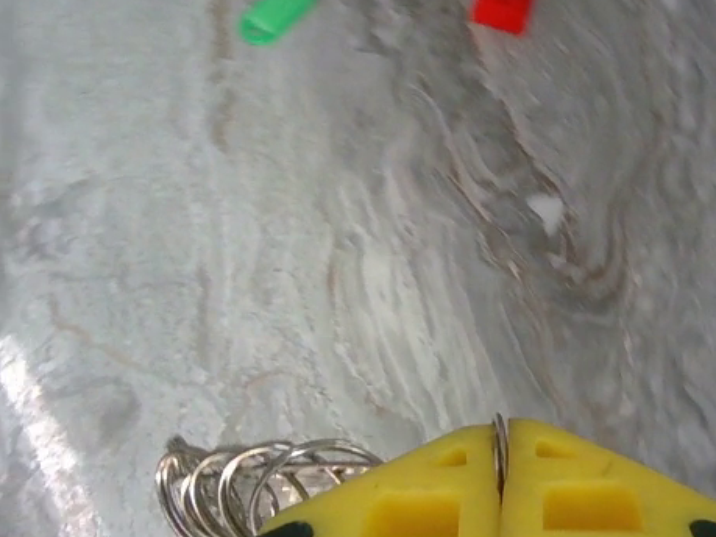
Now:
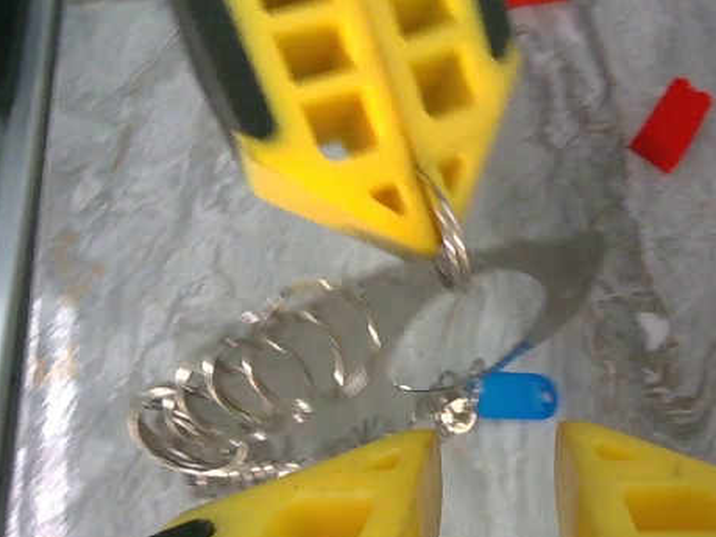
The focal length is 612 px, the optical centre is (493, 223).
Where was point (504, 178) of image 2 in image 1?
[344, 105]
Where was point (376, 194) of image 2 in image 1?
moved
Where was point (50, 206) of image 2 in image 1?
out of view
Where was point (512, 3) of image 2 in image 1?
out of view
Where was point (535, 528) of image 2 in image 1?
hidden
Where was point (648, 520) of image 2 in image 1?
on the gripper
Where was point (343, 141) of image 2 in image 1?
moved
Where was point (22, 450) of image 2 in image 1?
out of view
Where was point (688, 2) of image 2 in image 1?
out of view
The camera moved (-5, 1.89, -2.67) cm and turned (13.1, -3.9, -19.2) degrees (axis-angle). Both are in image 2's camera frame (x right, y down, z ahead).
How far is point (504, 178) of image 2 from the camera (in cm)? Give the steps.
Same point in image 1: (344, 105)
Lens distortion: small
Without the rotation = (344, 105) rotated by (-13.1, 3.9, 19.2) degrees = (412, 211)
Disparity in x = 412 − 504 = -92 px
Pixels from centre = 412 − 493 = -81 px
Depth = (focal length × move right − pixels from centre × move ahead) ÷ disparity = (612 × (-5) − (-81) × (-2.67)) ÷ (-92) = (-3060 − 216.27) ÷ (-92) = -3276.27 ÷ (-92) = 35.6 cm
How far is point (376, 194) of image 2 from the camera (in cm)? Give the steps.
Same point in image 1: it moved, so can't triangulate
Estimated depth ≈ 10.4 cm
